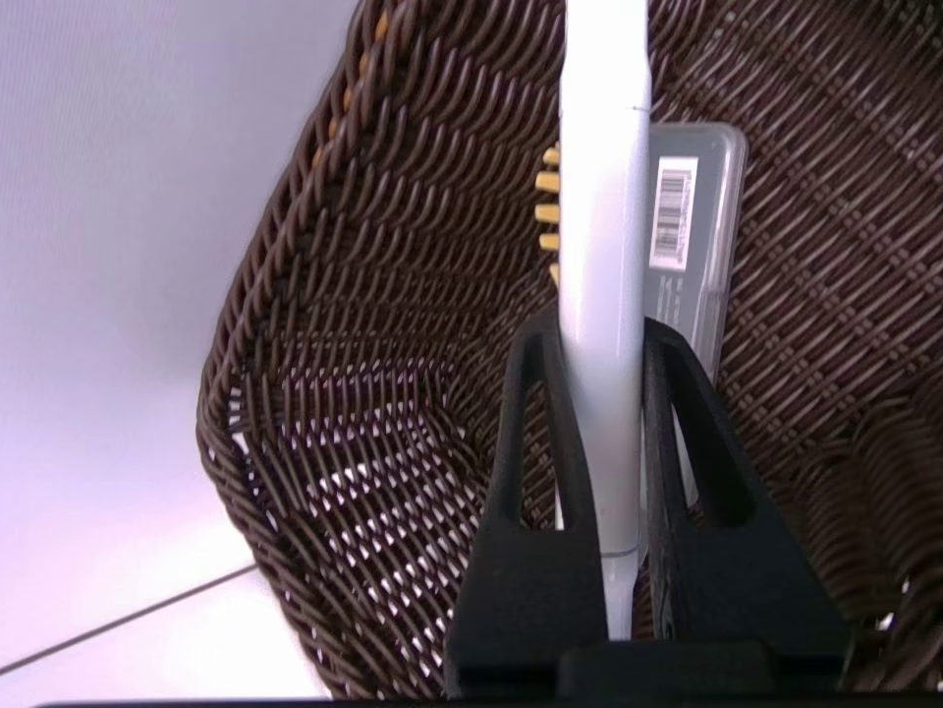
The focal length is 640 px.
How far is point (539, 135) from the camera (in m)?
0.203
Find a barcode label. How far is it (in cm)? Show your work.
Pixel: (675, 183)
Edge pixels: (666, 268), (678, 157)
Size in the image = √((678 − 666)² + (268 − 157)²) = 112 px
Physical size ≈ 3.5 cm
Depth = focal length × physical size ÷ size in the image = 640 × 3.5 ÷ 112 = 20.0 cm
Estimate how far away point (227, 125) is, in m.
0.174
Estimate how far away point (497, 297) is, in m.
0.263
